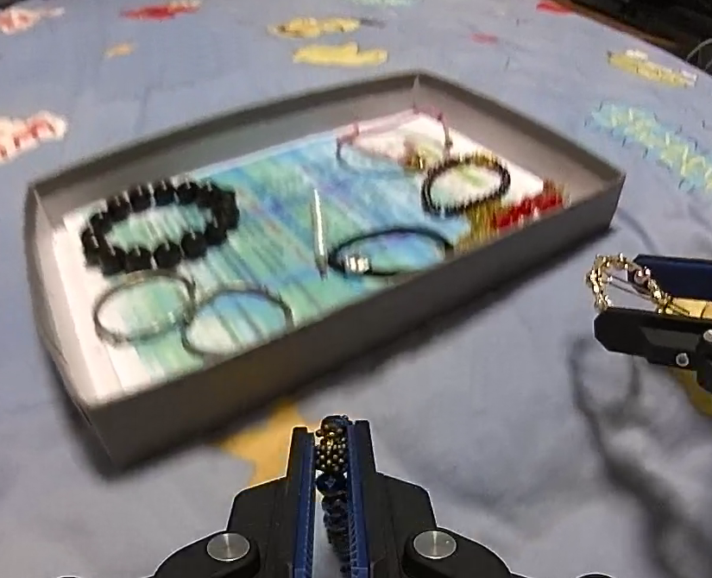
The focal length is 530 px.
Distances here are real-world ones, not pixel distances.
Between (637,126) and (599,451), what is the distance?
1.217 ft

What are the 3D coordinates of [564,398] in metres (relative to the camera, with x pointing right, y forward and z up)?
(0.089, 0.211, -0.045)

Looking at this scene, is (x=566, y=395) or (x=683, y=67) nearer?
(x=566, y=395)

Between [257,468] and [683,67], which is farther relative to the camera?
[683,67]

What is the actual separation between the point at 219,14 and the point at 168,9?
4.50 inches

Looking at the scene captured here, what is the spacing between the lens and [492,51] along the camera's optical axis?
584 millimetres

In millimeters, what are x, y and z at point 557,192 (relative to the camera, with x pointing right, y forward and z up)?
(117, 292, 57)

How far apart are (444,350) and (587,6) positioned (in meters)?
1.752

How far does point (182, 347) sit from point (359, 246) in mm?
106

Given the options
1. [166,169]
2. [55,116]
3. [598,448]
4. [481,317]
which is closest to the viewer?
[598,448]

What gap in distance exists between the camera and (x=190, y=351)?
21.2 cm

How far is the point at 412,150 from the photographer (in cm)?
35.5

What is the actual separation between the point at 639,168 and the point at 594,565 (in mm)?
320

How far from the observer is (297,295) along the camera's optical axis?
0.796ft

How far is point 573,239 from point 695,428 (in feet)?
0.388

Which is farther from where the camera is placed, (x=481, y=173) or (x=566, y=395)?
(x=481, y=173)

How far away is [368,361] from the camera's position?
0.215 m

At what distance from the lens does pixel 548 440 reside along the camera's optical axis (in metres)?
0.198

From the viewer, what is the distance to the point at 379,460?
0.189 meters

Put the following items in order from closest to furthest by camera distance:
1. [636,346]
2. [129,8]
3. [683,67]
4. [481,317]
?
[636,346]
[481,317]
[683,67]
[129,8]

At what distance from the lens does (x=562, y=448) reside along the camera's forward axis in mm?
198

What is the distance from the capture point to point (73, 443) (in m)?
0.176

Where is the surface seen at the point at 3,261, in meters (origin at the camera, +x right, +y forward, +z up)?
(-0.199, 0.255, 0.018)
